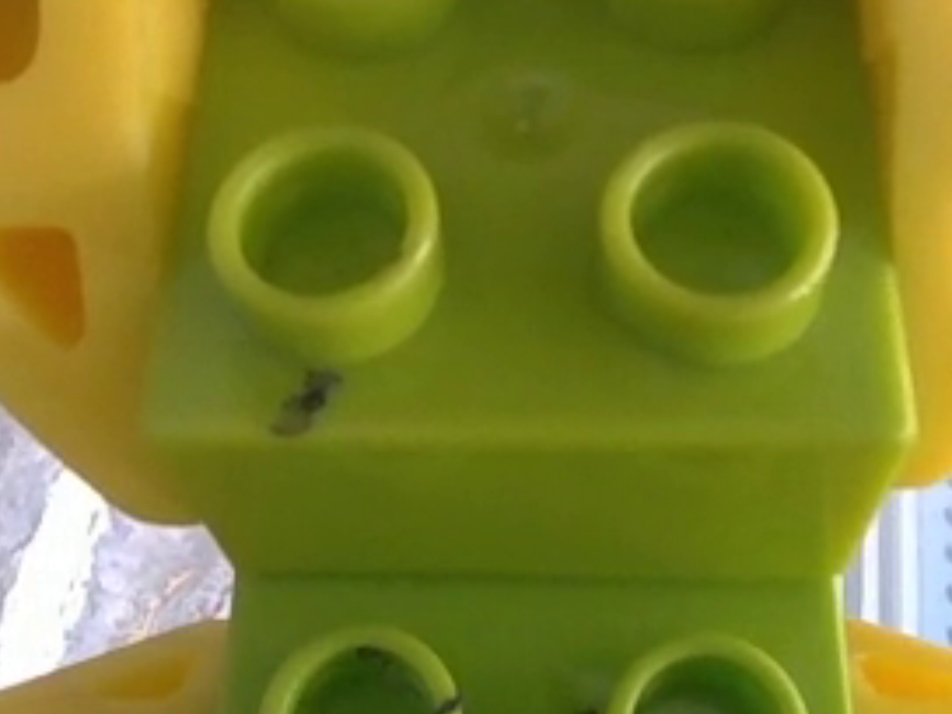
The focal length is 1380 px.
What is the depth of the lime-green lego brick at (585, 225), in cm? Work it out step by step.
Real size ≈ 3.0 cm
Opposite edges: (177, 231), (881, 222)
Size in the image = sqrt((881 - 177)^2 + (231 - 222)^2) = 704 px
Depth = focal length * real size / size in the image = 1380 * 3.0 / 704 = 5.9 cm
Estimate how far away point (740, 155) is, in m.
0.057
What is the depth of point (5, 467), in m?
0.184
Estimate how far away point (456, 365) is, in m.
0.057
